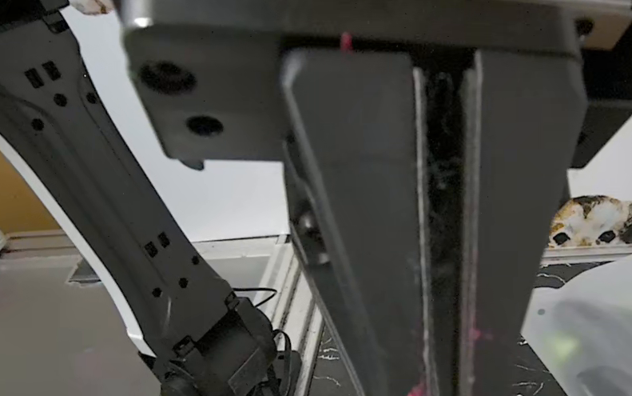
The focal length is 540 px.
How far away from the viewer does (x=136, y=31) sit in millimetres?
90

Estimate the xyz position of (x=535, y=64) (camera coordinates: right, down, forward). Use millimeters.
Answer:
(37, -21, 89)

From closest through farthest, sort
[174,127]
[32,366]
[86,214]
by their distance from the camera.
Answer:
1. [174,127]
2. [86,214]
3. [32,366]

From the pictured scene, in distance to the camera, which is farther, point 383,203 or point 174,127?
point 174,127

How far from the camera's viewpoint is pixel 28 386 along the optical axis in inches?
25.05

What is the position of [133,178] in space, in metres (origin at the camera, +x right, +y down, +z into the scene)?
(-0.111, -0.007, 0.392)

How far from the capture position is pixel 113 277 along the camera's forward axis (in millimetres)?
383

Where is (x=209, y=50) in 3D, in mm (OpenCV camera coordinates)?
(-14, -20, 92)

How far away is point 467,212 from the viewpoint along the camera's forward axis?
8.7cm

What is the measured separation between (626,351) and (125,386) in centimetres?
50.8

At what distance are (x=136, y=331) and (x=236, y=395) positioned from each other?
3.21 inches

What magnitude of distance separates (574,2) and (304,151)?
0.06 meters

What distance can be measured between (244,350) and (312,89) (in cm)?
36.9

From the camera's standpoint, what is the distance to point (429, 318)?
0.272ft

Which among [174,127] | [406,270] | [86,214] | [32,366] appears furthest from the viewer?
[32,366]

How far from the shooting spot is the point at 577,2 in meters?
0.10

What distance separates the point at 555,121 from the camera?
88mm

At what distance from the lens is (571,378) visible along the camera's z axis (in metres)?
0.44

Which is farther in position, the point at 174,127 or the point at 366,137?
the point at 174,127

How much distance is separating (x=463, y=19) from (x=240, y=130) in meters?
0.04

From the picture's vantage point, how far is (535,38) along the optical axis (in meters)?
0.09

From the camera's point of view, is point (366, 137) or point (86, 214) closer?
point (366, 137)
